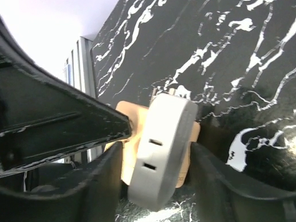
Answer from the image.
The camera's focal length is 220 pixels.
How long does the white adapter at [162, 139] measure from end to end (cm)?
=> I make the white adapter at [162, 139] about 6.2 cm.
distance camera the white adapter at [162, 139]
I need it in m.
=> Around 0.116 m.
